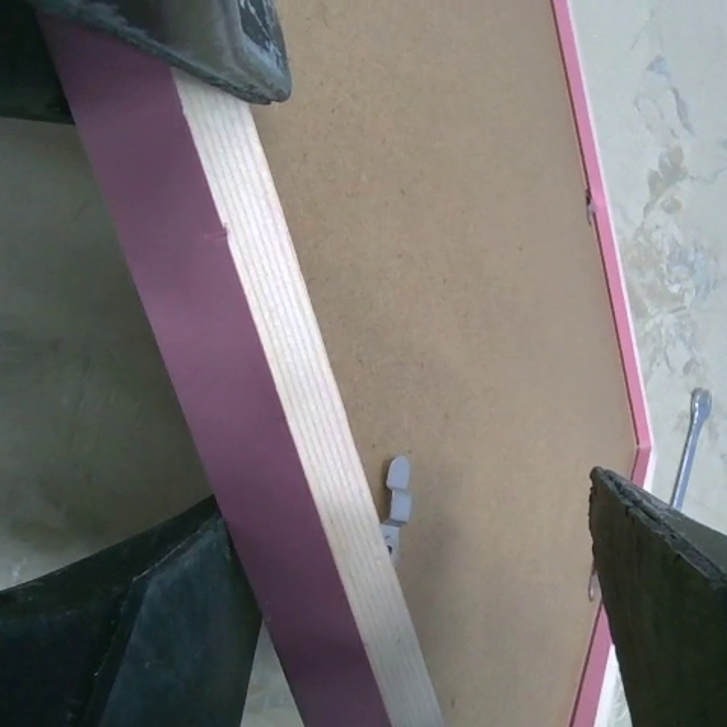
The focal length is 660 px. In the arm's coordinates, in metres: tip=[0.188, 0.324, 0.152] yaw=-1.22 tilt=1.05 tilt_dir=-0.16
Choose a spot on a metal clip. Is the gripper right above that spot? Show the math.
Metal clip: at (397, 468)
Spot straight below the gripper: (385, 481)
Error right in the picture: about 0.005 m
Error up in the picture: about 0.002 m
Picture right, in the arm's axes = (cos(yaw), sin(yaw)) = (cos(-1.22), sin(-1.22)) = (0.344, -0.939)
Picture up, in the arm's axes = (-sin(yaw), cos(yaw)) = (0.939, 0.344)
Move = error right * picture right + error up * picture up = 0.005 * (0.344, -0.939) + 0.002 * (0.939, 0.344) = (0.004, -0.004) m
New position = tip + move = (0.188, 0.324) + (0.004, -0.004) = (0.192, 0.320) m
Distance to move = sqrt(0.004^2 + (-0.004)^2) = 0.006 m
Lined up (within 0.02 m)? 0.006 < 0.02, so yes
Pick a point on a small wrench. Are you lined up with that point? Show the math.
Small wrench: at (702, 400)
Spot straight below the gripper: (385, 481)
Error right in the picture: about 0.385 m
Error up in the picture: about 0.020 m
Picture right, in the arm's axes = (cos(yaw), sin(yaw)) = (cos(-1.22), sin(-1.22)) = (0.344, -0.939)
Picture up, in the arm's axes = (-sin(yaw), cos(yaw)) = (0.939, 0.344)
Move = error right * picture right + error up * picture up = 0.385 * (0.344, -0.939) + 0.020 * (0.939, 0.344) = (0.151, -0.355) m
New position = tip + move = (0.188, 0.324) + (0.151, -0.355) = (0.339, -0.031) m
Distance to move = sqrt(0.151^2 + (-0.355)^2) = 0.386 m
Lined up (within 0.02 m)? 0.386 >= 0.02, so no
